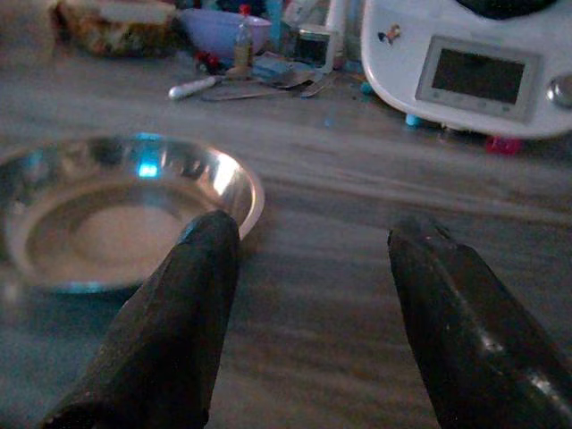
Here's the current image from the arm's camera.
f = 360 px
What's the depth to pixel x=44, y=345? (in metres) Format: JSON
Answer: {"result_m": 0.13}
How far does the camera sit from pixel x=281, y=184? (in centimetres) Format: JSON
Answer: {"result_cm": 26}
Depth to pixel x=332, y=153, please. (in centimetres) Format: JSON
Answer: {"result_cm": 32}
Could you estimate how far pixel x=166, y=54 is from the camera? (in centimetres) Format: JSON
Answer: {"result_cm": 54}
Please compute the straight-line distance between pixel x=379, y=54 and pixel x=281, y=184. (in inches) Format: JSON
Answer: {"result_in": 10}
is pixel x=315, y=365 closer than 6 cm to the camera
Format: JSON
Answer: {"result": false}
